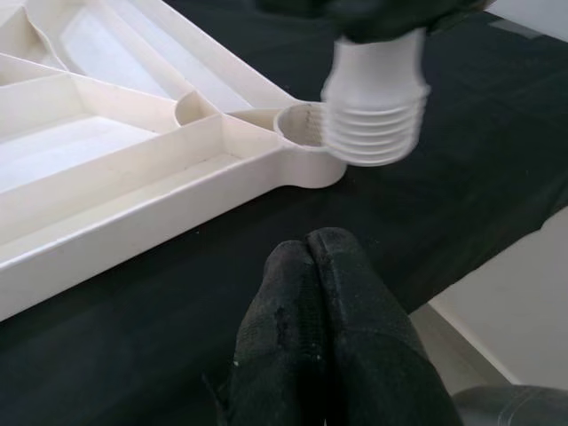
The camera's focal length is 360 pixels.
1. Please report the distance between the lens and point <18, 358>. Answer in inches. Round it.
7 inches
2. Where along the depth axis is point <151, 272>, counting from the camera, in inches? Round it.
8 inches
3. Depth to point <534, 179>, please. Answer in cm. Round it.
25 centimeters
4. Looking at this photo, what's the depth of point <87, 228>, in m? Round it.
0.17 meters
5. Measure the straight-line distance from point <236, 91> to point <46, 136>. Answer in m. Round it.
0.15 meters
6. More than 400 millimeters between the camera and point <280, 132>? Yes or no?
no
